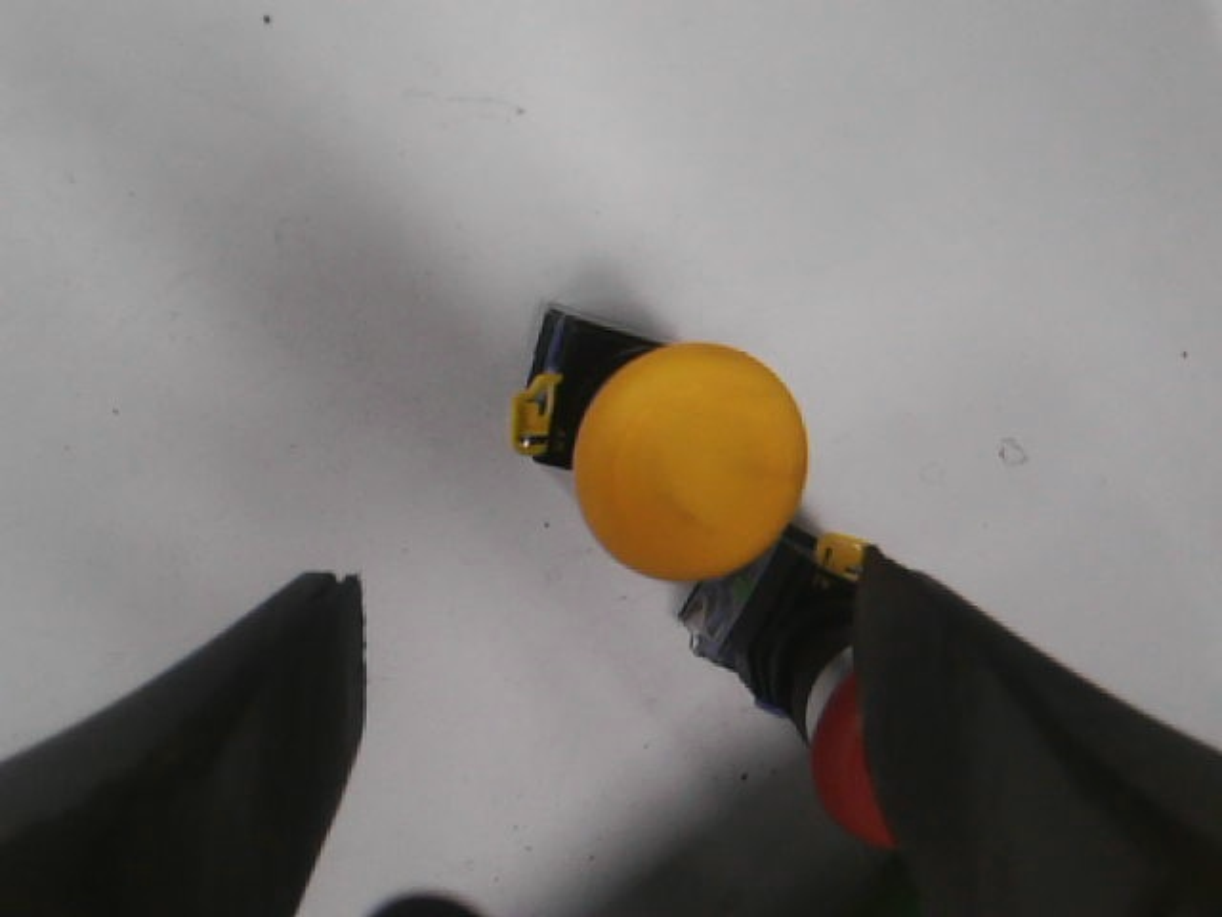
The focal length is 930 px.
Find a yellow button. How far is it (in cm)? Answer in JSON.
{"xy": [690, 459], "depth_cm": 14.6}
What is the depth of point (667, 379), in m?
0.144
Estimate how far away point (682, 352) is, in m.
0.146
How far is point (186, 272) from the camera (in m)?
0.192
